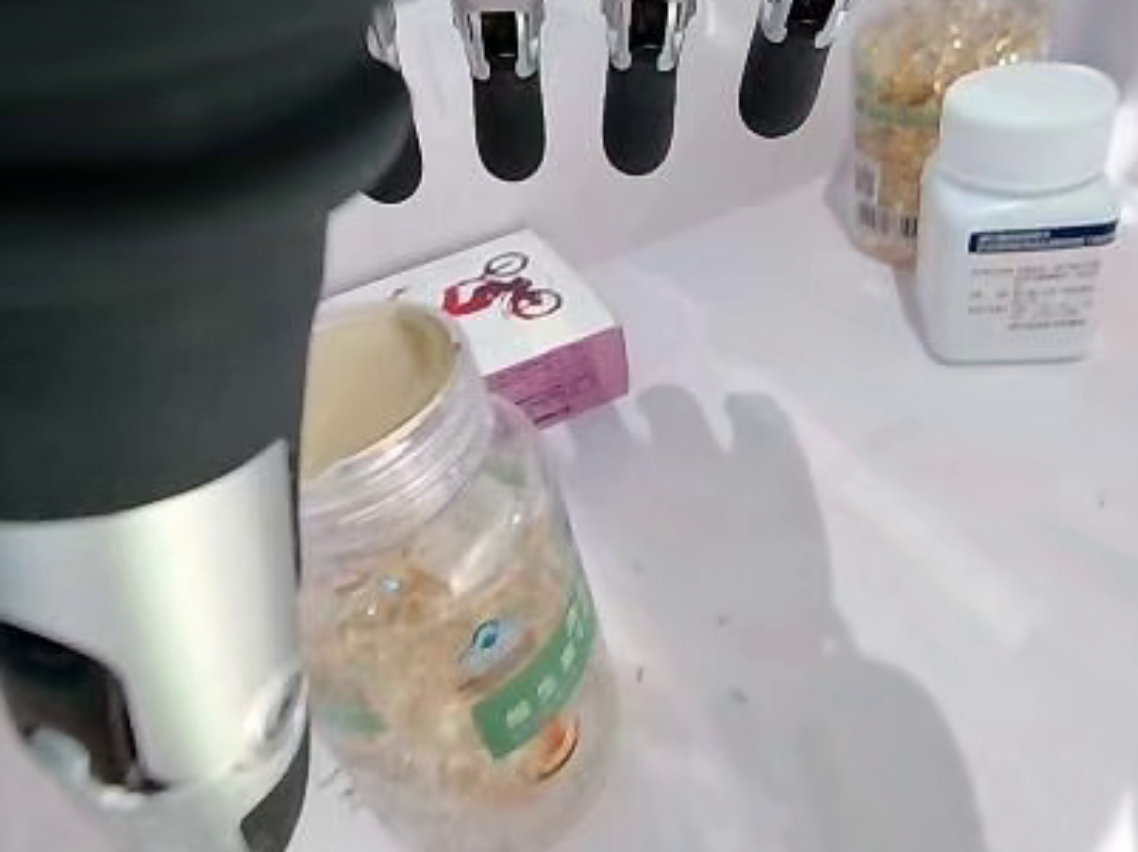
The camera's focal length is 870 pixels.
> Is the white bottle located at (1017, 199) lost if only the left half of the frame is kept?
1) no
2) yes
2
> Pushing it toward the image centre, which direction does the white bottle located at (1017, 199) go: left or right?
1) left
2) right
1
